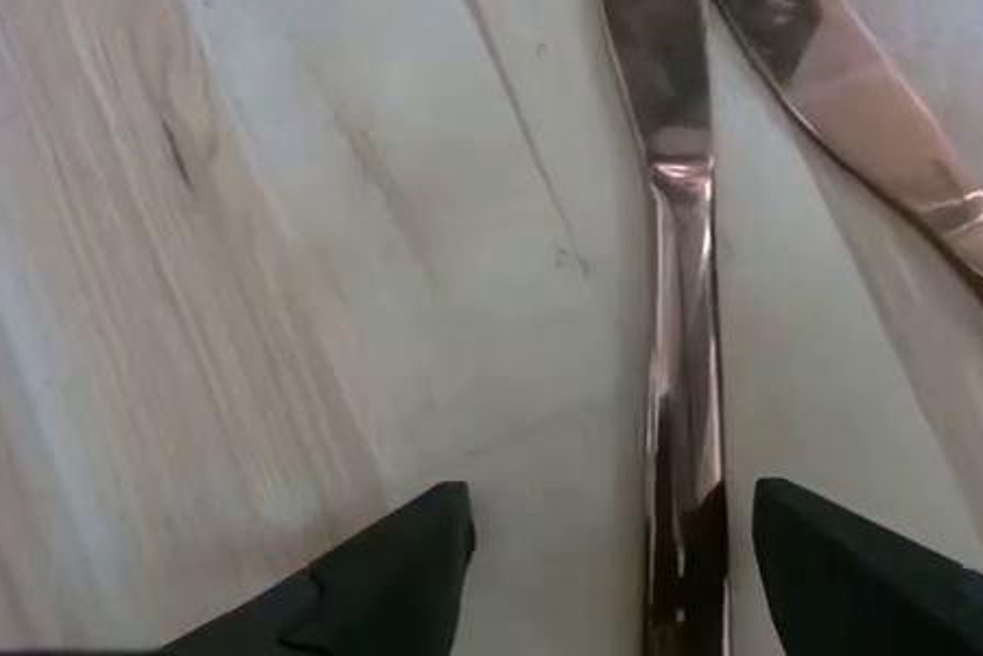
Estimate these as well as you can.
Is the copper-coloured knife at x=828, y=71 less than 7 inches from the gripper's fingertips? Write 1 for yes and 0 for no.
1
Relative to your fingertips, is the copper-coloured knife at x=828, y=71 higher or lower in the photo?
higher
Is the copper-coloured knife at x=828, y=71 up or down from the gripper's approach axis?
up
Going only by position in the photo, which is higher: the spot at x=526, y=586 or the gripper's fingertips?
the gripper's fingertips
